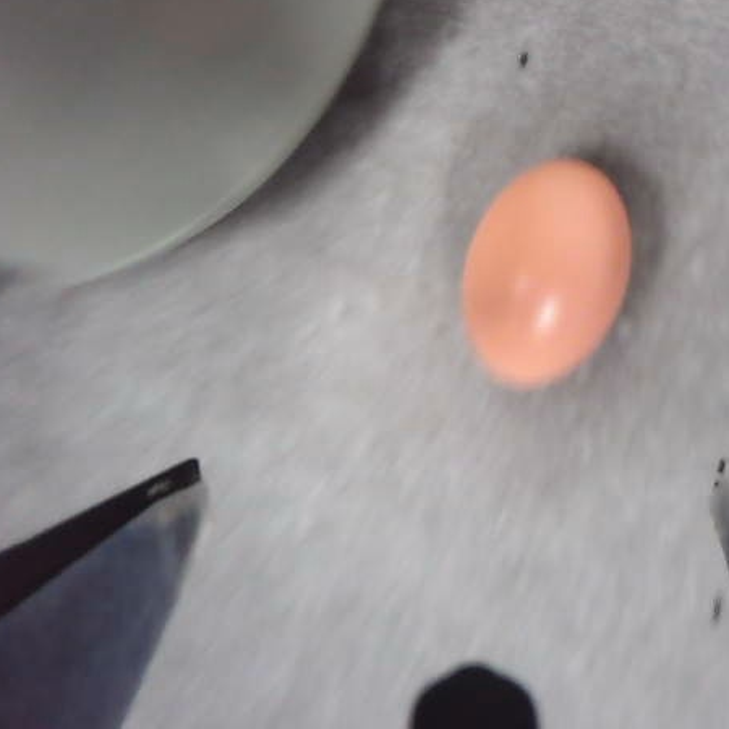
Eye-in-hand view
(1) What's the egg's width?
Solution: Somewhere near 4.3 centimetres.
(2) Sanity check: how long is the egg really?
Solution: My estimate is 6.1 centimetres.
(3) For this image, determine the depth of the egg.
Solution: Somewhere near 18.5 centimetres.
